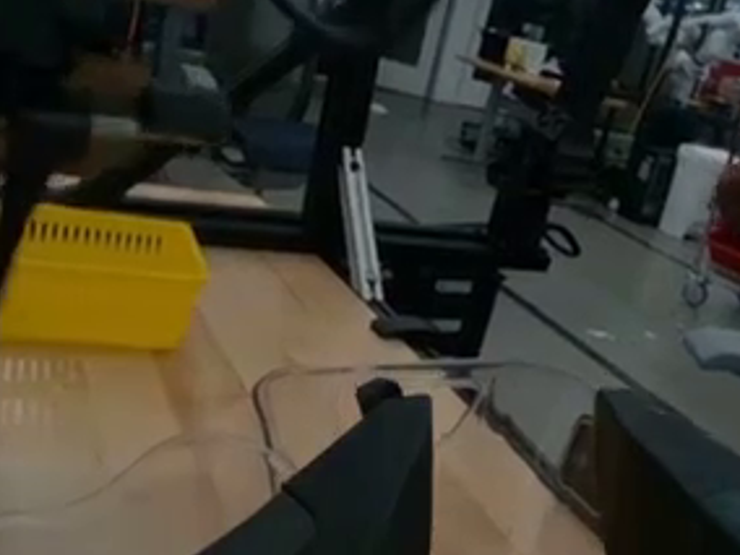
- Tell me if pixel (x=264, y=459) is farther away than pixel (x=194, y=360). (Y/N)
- N
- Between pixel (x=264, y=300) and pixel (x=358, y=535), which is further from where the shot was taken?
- pixel (x=264, y=300)
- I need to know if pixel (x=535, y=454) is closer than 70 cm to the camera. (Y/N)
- Y
